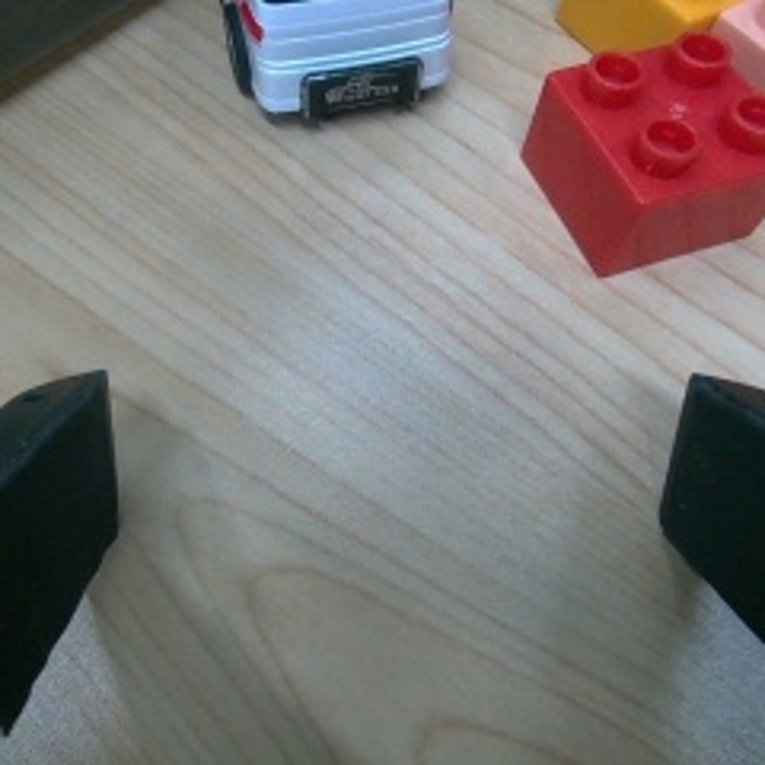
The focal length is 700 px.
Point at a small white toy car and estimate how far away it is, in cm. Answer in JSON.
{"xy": [339, 49], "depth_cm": 12.7}
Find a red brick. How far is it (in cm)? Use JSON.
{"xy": [670, 151], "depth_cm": 11.0}
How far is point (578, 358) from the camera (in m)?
0.113
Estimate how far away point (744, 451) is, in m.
0.075
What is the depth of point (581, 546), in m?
0.099
